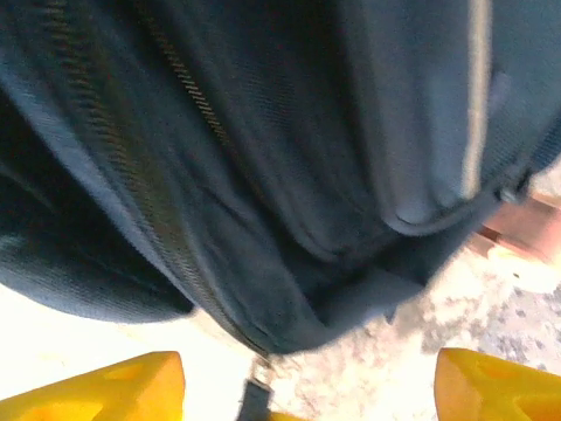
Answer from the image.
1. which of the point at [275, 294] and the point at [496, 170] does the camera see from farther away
the point at [496, 170]
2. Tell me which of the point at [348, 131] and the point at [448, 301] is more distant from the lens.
the point at [448, 301]
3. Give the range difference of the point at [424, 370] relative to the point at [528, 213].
0.156 m
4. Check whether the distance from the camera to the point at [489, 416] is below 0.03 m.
no
